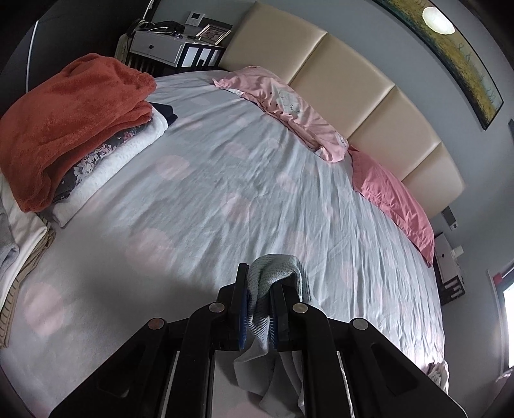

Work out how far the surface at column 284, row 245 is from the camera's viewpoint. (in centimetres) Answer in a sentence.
It's roughly 37.1 cm from the lens.
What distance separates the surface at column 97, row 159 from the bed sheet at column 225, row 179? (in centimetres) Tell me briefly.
Estimated: 25.1 cm.
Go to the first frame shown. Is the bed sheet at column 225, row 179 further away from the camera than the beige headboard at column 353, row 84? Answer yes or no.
no
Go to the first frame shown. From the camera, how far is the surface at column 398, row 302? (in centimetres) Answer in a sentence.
I'd say 45.6 cm.
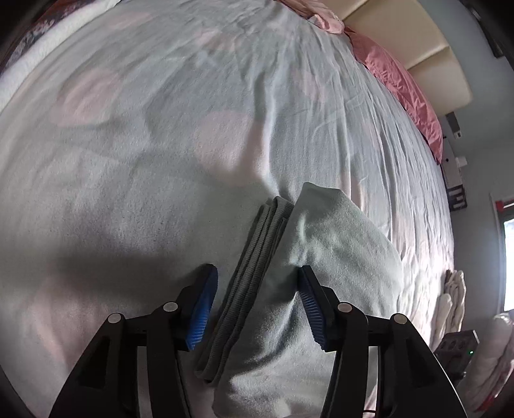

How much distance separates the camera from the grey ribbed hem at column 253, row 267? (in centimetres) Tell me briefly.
Looks like 13.6 cm.
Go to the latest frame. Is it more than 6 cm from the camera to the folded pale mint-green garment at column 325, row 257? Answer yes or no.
yes
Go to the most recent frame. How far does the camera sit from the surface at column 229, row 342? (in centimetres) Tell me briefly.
Around 11.4 cm.
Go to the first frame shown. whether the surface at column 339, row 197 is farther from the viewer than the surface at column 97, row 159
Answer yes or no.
yes
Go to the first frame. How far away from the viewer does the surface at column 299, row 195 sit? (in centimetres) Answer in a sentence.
The surface at column 299, row 195 sits about 49.7 cm away.
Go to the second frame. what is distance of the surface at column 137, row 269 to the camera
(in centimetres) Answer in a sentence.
It's about 10.5 cm away.
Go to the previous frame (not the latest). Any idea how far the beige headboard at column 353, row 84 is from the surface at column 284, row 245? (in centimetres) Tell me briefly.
Around 100.7 cm.
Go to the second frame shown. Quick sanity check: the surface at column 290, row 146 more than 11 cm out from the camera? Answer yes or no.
yes
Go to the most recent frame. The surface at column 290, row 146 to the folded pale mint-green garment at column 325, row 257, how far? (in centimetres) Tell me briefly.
Somewhere around 11.4 cm.
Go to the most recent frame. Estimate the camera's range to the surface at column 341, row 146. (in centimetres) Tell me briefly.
Around 23.3 cm.
